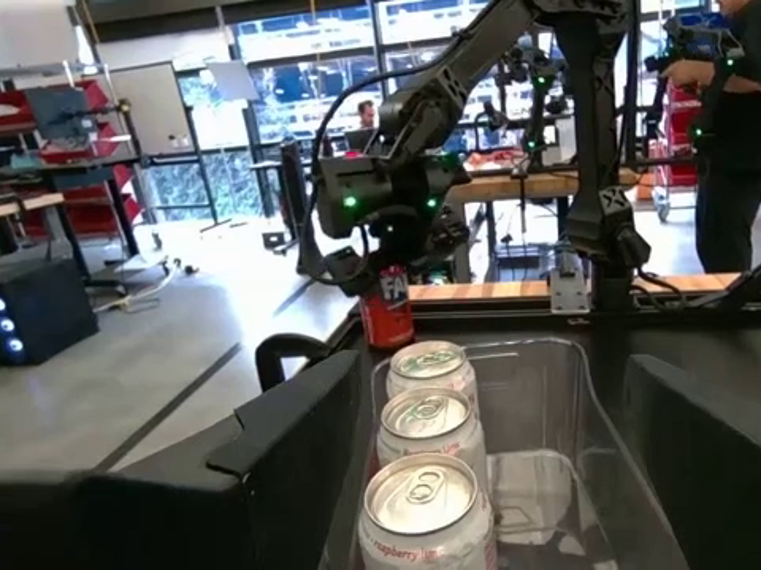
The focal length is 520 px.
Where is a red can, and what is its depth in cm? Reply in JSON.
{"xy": [386, 309], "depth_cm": 67.6}
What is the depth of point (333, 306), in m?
3.170
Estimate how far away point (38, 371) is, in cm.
272.9
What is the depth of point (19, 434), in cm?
215.7
